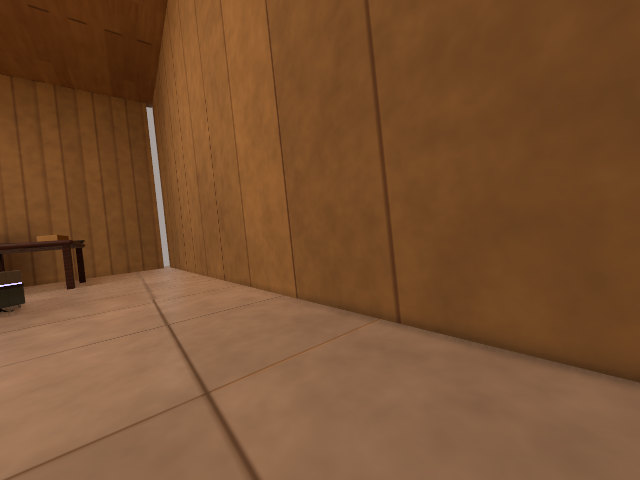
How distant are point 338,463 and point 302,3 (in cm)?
131.4

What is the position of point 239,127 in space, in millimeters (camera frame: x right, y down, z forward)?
(-484, -677, 1516)

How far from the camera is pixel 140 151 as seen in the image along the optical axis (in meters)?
4.58

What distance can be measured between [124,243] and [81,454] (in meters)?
5.05

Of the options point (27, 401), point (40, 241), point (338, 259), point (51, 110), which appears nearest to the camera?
point (27, 401)

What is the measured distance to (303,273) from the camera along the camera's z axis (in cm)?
109.6

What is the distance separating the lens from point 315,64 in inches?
35.79

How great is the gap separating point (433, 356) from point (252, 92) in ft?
4.71

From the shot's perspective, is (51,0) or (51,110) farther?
(51,110)

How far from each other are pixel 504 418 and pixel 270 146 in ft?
4.05

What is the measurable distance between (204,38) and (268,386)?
241.6 cm

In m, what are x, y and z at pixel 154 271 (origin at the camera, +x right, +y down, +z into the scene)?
(-2.666, 0.507, 4.056)

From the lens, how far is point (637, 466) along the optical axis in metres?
0.26

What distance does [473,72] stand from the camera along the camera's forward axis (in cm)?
51.8

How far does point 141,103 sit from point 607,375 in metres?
6.26

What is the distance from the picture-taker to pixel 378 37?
0.69 m

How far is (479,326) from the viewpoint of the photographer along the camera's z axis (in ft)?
1.81

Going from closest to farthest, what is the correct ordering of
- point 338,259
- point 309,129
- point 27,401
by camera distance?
point 27,401, point 338,259, point 309,129

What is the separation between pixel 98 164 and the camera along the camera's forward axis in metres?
4.21

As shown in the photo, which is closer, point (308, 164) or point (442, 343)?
point (442, 343)

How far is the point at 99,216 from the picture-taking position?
418.6cm

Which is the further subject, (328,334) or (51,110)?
(51,110)

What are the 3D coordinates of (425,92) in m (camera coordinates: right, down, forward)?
(0.251, -0.352, 0.600)
